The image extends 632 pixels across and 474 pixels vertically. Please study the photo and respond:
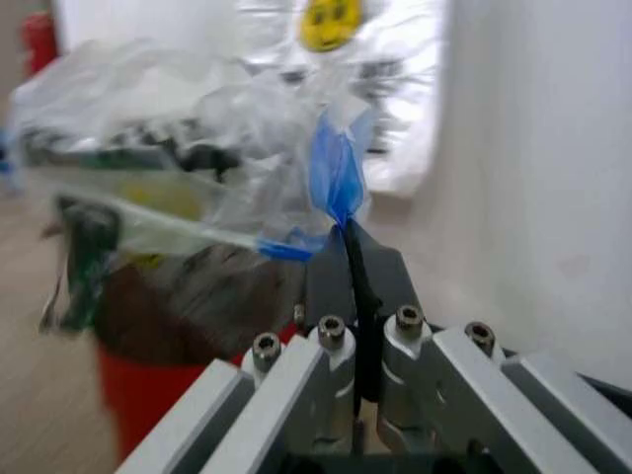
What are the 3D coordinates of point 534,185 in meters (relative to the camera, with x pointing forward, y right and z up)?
(0.383, 0.267, 0.048)

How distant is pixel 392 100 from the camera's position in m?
0.391

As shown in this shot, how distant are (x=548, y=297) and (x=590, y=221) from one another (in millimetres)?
81

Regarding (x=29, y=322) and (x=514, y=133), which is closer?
(x=514, y=133)

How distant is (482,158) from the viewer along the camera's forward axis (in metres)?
0.405

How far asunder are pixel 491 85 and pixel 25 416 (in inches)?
25.35

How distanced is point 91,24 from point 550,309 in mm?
1006

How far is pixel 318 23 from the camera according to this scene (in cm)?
44.8

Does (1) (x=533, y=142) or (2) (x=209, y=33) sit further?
(2) (x=209, y=33)

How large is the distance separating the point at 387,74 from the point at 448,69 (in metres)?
0.083

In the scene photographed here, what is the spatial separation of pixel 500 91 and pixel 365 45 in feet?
0.551

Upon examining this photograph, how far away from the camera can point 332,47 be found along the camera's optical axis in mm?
438

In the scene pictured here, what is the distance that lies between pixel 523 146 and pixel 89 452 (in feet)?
1.850

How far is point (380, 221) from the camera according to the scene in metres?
0.489

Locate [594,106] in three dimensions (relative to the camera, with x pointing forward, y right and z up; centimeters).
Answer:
(34.3, 30.5, 10.8)

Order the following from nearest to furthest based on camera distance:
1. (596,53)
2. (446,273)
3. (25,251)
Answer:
(596,53)
(446,273)
(25,251)

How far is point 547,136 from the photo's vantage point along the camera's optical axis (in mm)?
368

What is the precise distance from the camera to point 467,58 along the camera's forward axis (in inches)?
15.47

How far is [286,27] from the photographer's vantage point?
47.9 centimetres

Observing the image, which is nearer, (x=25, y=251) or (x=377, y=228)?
(x=377, y=228)

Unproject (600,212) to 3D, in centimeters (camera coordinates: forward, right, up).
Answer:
(35.7, 32.4, 2.2)

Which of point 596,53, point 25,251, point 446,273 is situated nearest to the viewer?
point 596,53

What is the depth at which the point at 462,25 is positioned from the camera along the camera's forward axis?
0.389 m
